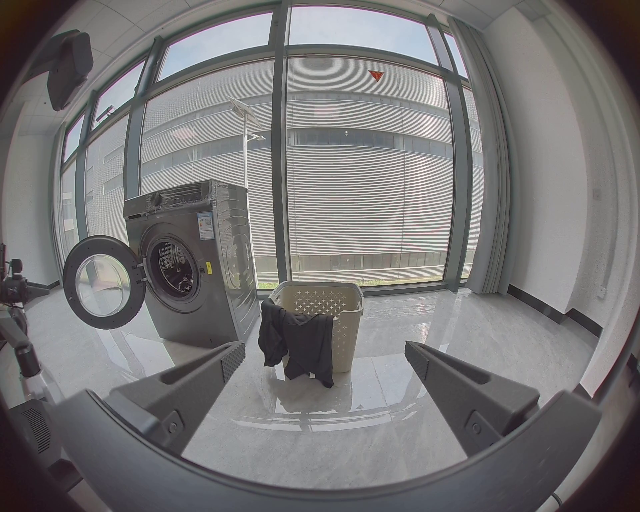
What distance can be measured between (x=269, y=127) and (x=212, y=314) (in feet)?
4.236

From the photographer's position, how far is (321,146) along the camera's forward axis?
1.125 metres

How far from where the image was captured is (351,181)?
1197 millimetres

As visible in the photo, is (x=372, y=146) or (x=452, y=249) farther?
(x=452, y=249)

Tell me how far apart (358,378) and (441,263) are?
4.317ft

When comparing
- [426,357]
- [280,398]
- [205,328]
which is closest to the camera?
[426,357]

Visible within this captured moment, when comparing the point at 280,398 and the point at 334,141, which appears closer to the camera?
the point at 280,398

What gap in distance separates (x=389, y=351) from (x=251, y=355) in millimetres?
708

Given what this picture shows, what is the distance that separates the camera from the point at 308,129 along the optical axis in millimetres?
1080

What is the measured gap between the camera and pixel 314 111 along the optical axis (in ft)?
3.378

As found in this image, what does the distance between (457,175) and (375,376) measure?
159.5 centimetres

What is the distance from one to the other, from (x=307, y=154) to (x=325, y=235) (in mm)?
615

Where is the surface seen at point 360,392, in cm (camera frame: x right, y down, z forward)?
(16.3, 55.5, 58.3)

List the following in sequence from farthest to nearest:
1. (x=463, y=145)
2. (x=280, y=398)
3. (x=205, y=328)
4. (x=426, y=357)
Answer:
(x=463, y=145), (x=205, y=328), (x=280, y=398), (x=426, y=357)

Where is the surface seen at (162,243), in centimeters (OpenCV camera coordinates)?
(-78.8, -6.3, 67.5)

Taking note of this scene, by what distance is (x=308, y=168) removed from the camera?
116.3 centimetres

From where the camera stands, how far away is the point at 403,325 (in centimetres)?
99.0

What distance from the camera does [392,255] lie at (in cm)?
138.4

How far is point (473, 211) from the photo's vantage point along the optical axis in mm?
1136

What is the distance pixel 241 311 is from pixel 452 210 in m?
1.770

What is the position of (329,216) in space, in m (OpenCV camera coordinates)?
(0.063, -0.295, 1.261)

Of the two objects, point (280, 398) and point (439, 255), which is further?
point (439, 255)

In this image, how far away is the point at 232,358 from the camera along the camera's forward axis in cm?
7.9
